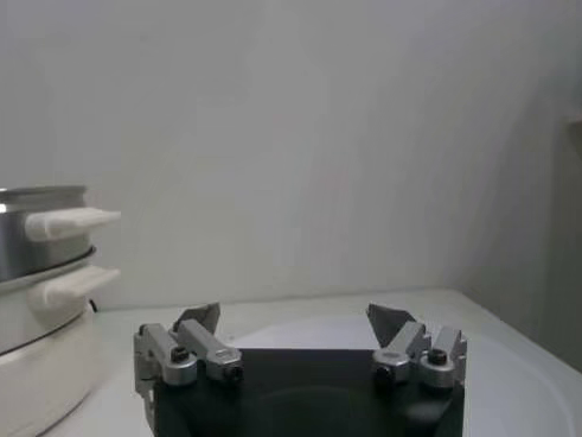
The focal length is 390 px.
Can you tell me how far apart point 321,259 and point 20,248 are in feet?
1.471

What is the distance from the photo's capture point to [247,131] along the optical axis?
633 millimetres

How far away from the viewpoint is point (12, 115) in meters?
0.628

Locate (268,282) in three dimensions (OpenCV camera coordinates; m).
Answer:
(-0.038, 0.106, 0.660)

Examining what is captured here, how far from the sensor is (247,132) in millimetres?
634

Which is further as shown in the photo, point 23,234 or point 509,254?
point 509,254

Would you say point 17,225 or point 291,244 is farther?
point 291,244

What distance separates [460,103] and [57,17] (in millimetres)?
653

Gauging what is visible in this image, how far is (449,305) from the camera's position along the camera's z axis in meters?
0.585

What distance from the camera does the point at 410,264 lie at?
0.670 m

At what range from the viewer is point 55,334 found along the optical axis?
0.332m

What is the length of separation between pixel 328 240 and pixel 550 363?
13.44 inches

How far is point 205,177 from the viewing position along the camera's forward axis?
0.642 meters

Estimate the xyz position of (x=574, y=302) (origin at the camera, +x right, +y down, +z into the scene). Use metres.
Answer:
(0.495, 0.146, 0.698)

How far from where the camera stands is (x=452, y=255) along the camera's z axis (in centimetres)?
67.3

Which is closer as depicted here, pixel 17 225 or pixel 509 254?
pixel 17 225

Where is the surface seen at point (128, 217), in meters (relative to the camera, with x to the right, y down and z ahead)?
(-0.269, -0.001, 0.639)

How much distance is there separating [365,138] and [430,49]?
0.170 meters

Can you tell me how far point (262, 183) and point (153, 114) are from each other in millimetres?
209

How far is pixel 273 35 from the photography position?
61.1cm

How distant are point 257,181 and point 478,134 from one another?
0.367 metres
